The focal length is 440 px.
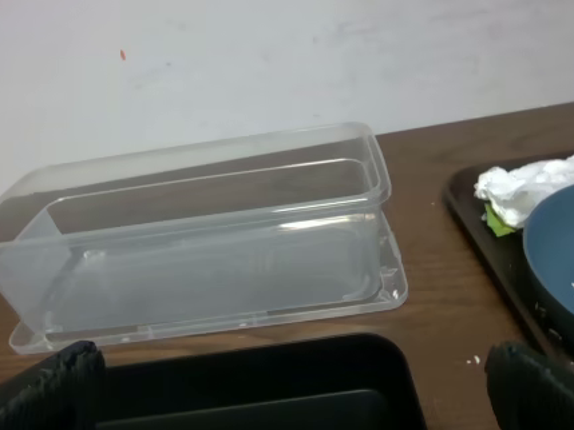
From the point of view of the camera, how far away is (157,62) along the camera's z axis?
55.1 cm

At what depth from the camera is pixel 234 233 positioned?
28.5 cm

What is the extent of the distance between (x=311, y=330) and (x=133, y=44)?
0.424 m

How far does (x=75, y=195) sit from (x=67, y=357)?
36.4cm

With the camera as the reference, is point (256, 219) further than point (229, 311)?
No

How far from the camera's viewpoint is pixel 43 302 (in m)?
0.339

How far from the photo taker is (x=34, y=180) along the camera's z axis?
402mm

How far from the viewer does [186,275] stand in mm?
323

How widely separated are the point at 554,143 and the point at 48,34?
620mm

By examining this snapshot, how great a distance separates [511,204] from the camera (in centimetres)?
36.9

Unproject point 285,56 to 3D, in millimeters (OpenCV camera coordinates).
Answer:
(-2, -202, 551)

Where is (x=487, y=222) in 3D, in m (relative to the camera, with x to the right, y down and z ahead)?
(0.179, 0.007, 0.382)

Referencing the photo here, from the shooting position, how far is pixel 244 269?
318 millimetres

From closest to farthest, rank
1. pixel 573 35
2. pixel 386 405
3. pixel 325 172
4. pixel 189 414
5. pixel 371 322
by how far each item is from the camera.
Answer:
pixel 386 405 < pixel 189 414 < pixel 371 322 < pixel 325 172 < pixel 573 35

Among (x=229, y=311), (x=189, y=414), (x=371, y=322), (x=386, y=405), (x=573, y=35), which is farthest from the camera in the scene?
(x=573, y=35)

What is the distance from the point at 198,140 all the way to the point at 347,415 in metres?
0.444

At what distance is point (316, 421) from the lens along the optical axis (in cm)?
25.6

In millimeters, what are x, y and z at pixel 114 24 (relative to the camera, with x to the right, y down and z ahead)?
(-210, -232, 527)

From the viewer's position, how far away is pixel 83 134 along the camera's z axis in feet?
1.955

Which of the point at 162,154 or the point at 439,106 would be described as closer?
the point at 162,154

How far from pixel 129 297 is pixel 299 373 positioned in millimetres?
153

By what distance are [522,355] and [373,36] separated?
1.734 ft
